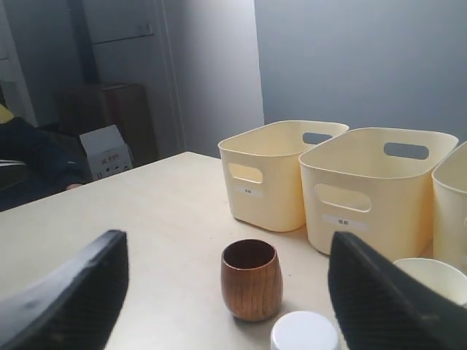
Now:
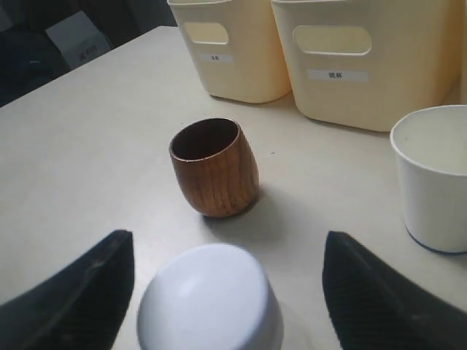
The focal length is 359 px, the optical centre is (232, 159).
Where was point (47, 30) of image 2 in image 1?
[80, 136]
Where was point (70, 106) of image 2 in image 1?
[109, 208]
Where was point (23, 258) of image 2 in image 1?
hidden
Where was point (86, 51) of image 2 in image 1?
[109, 158]
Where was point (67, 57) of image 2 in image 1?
[91, 161]
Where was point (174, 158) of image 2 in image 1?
[225, 265]
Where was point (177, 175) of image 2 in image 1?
[222, 280]
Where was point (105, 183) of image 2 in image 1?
[146, 280]
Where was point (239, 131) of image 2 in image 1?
[275, 253]
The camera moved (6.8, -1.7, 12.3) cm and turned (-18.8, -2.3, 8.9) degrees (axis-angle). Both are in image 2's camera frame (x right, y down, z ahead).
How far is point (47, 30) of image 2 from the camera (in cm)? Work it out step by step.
In image 1: (80, 136)
Lens distortion: small
Without the rotation = (80, 136) rotated by (18.8, 2.3, -8.9) degrees = (76, 38)
Shift in x = 76 - 47 = 29 px
Pixels from centre = 76 - 232 = -156 px
Depth = (focal length · move right - pixels from centre · move ahead) / shift = (359 · 6.8 - (-156) · 12.3) / 29 = (2441.2 - (-1918.8)) / 29 = 4360 / 29 = 150.3 cm
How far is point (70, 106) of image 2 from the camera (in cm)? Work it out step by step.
In image 1: (109, 208)
Lens distortion: small
Without the rotation = (109, 208) rotated by (18.8, 2.3, -8.9) degrees = (125, 107)
Shift in x = 125 - 70 = 55 px
Pixels from centre = 125 - 232 = -107 px
Depth = (focal length · move right - pixels from centre · move ahead) / shift = (359 · 6.8 - (-107) · 12.3) / 55 = (2441.2 - (-1316.1)) / 55 = 3757.3 / 55 = 68.3 cm
